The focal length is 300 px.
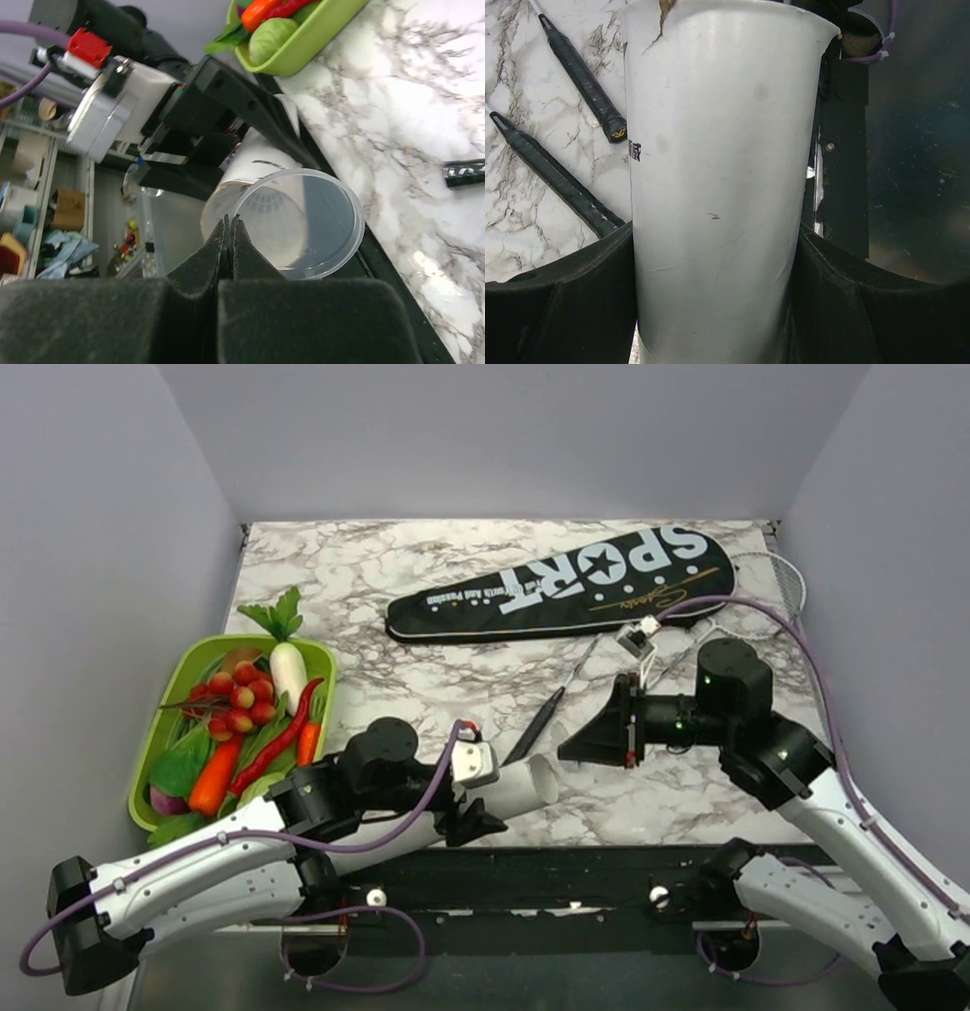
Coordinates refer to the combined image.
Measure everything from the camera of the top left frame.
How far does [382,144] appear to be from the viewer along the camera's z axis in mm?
399

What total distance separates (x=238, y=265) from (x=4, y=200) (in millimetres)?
2301

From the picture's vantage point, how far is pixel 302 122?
1.712 feet

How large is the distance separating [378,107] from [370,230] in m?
0.172

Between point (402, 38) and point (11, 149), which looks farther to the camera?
point (11, 149)

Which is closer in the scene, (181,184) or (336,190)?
(336,190)

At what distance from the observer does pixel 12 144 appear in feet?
7.559

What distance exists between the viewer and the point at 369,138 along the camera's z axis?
41.6 centimetres

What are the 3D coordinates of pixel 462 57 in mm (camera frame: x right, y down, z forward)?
(258, -149, 347)

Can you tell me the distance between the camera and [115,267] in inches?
85.13

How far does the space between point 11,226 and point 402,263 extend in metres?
2.278

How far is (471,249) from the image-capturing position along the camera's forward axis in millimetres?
300

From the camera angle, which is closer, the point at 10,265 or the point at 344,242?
the point at 344,242

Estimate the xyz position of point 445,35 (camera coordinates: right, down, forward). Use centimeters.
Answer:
(25.1, -18.6, 36.8)

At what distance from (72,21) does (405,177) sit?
372 mm

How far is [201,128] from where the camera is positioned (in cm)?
24.6

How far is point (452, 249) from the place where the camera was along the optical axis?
0.312 meters

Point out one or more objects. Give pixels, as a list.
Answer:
- clear plastic cap (303, 224)
